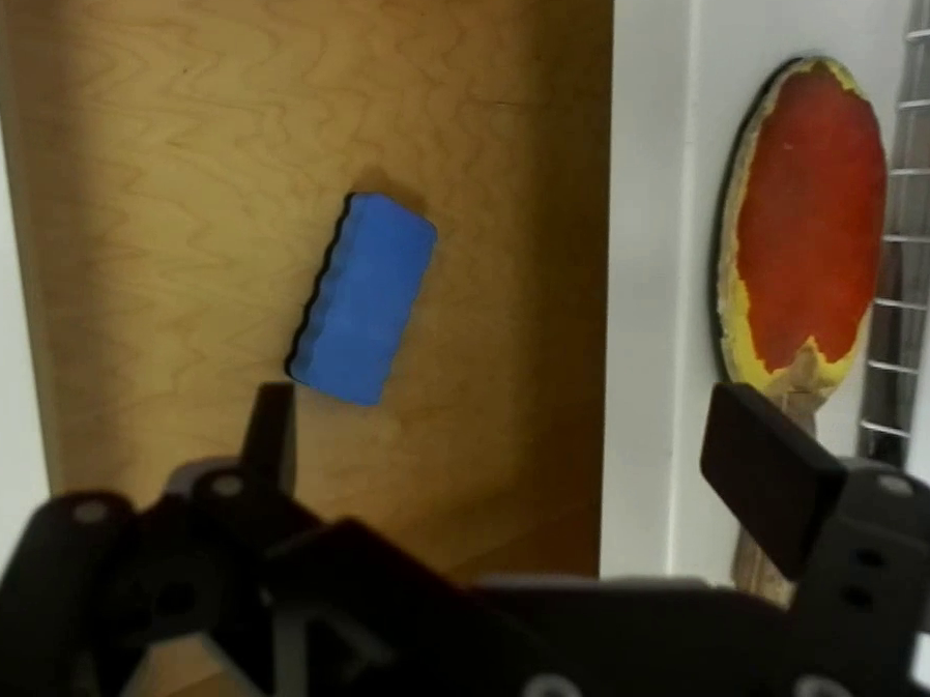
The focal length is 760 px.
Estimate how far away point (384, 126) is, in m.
0.419
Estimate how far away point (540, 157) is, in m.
0.494
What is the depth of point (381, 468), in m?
0.454
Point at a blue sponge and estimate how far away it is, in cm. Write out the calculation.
Pixel: (348, 338)
Edge pixels: (328, 393), (399, 205)
Apparent span = sqrt((399 - 328)^2 + (393 - 205)^2) = 201 px
Real span: about 10.6 cm
Depth = focal length * real span / apparent span = 760 * 10.6 / 201 = 40.1 cm
